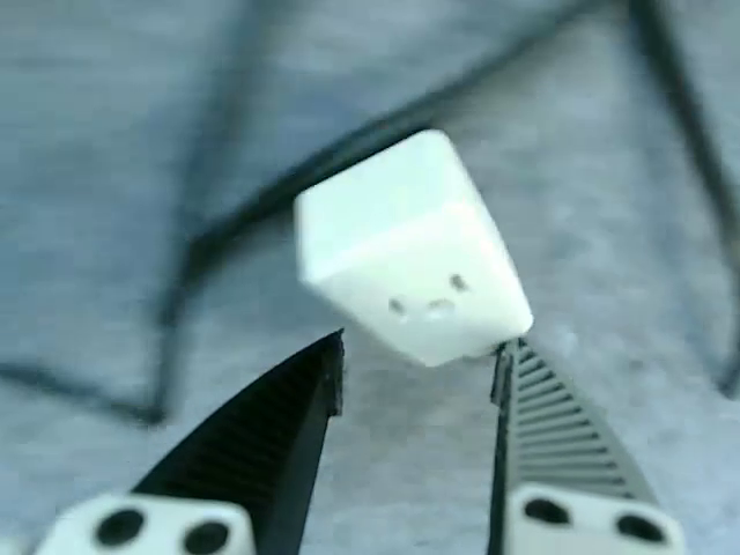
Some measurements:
Of the spot at pixel column 615, row 272 and the white outlet socket near column 405, row 248, the one sitting further away is the spot at pixel column 615, row 272.
From the lens, the spot at pixel column 361, row 508 is about 180 millimetres away.
A straight line from the white outlet socket near column 405, row 248 to the spot at pixel column 621, row 79 would be 56 millimetres long.
The distance from the camera to the spot at pixel column 635, row 116 is 109 millimetres.
The z-distance from the camera to the spot at pixel column 241, row 413 is 100 millimetres.
